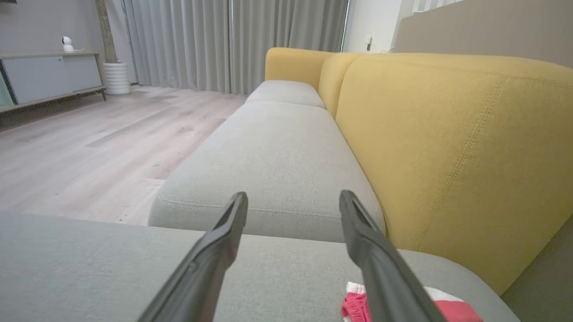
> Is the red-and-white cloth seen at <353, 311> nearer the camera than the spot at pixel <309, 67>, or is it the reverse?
The red-and-white cloth seen at <353, 311> is the nearer one.
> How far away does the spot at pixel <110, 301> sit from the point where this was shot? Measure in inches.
It's roughly 9.3 inches from the lens.
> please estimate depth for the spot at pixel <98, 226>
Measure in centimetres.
I'd say 37.0 centimetres.
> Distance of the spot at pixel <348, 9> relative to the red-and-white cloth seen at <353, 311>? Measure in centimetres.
Roughly 360.2 centimetres in a straight line.
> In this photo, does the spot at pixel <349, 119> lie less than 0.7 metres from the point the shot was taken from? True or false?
false
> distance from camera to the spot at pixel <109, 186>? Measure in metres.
Close to 1.100 metres.
